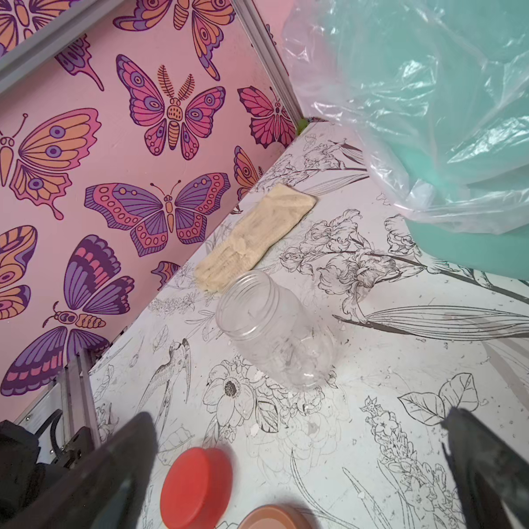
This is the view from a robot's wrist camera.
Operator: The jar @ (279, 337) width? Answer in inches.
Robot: 2.6
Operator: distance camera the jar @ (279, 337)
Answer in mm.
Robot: 262
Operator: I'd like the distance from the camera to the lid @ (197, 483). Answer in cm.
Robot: 29.3
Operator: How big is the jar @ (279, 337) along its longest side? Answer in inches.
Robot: 5.3
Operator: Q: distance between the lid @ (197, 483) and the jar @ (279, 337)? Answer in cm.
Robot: 16.8
